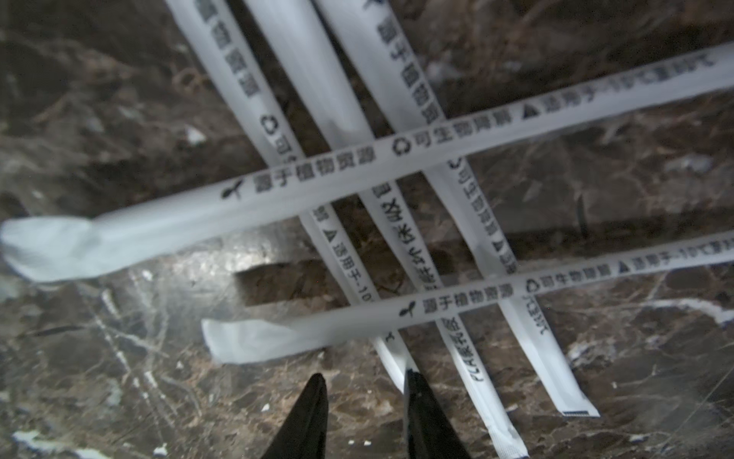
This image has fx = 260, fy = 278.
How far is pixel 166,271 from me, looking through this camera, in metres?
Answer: 0.080 metres.
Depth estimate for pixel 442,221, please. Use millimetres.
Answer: Roughly 81 millimetres from the viewpoint.
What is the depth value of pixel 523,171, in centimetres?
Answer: 7.5 centimetres.
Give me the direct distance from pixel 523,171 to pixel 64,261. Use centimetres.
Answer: Around 12.4 centimetres, point to point.
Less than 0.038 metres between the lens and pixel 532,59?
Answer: No.
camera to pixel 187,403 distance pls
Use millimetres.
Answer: I'd say 106 millimetres.
